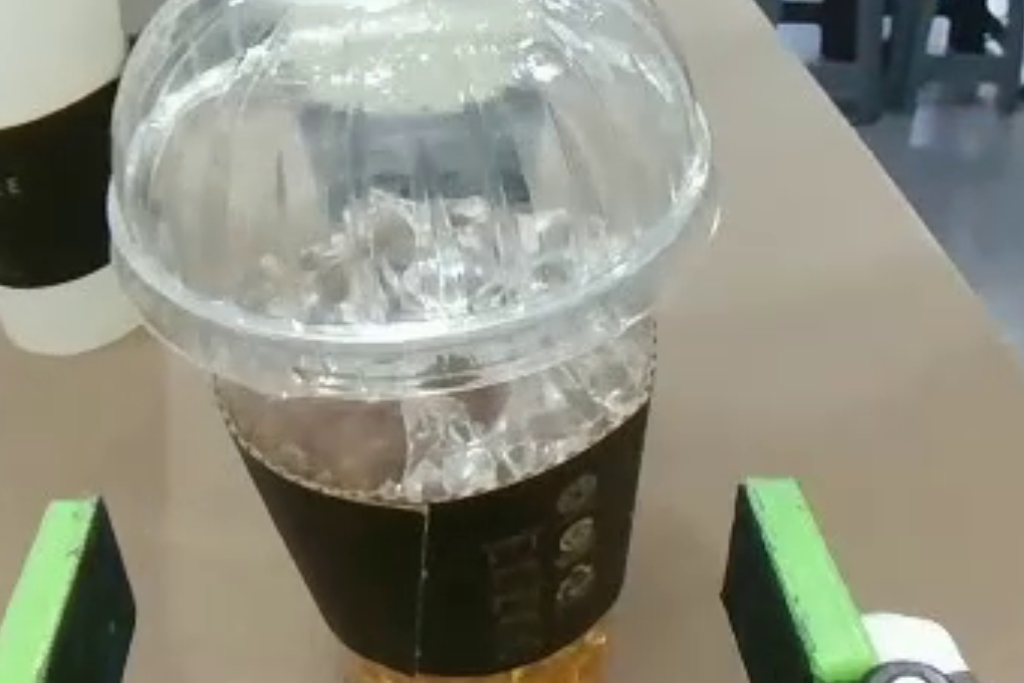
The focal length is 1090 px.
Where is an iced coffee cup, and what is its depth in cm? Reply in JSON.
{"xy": [411, 136], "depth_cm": 13.6}
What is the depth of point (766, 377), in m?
0.33
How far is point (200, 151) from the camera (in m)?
0.14
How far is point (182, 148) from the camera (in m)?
0.14
